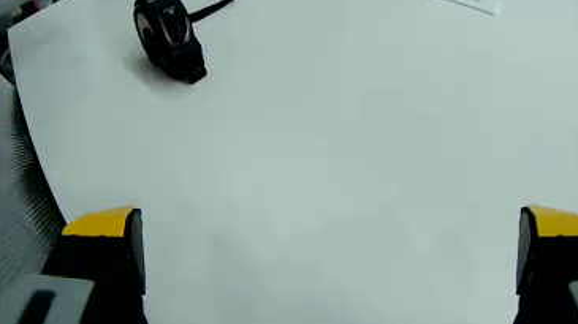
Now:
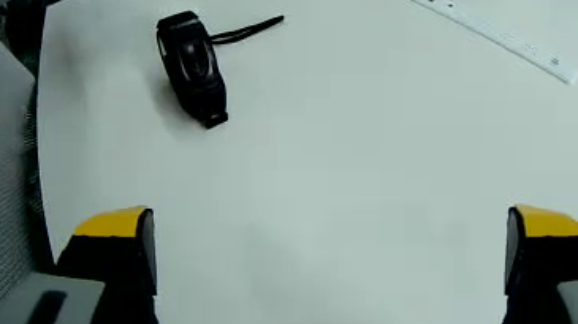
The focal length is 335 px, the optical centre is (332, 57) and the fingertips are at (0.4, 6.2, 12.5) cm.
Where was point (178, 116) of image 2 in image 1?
[159, 79]
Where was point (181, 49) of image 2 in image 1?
[162, 15]
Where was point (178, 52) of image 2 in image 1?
[159, 19]
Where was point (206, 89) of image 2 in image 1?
[186, 49]
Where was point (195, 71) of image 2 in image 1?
[176, 32]
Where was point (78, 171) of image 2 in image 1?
[73, 144]
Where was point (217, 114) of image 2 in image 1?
[198, 69]
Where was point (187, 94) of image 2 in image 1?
[168, 57]
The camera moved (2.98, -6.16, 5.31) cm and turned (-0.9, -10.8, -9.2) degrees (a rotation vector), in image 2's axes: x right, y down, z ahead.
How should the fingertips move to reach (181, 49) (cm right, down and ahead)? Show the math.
Match in image 1: (162, 15)
Lens distortion: too large to triangulate
Depth by eye ≈ 27.2 cm
Right of the camera ≈ -13.2 cm
Down from the camera ≈ -0.7 cm
Offset = (right, down, depth) - fingertips = (-13.2, -0.7, 27.2) - (0.4, 6.2, 12.5) = (-13.6, -6.9, 14.7) cm
Would the fingertips close on that exact spot? no
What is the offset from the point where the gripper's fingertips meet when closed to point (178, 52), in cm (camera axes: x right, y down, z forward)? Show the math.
Match in image 1: (159, 19)
Lens distortion: too large to triangulate
Depth by eye ≈ 27.2 cm
Right of the camera ≈ -13.6 cm
Down from the camera ≈ -0.4 cm
Offset = (right, down, depth) - fingertips = (-13.6, -0.4, 27.2) - (0.4, 6.2, 12.5) = (-14.0, -6.6, 14.7) cm
Would the fingertips close on that exact spot? no
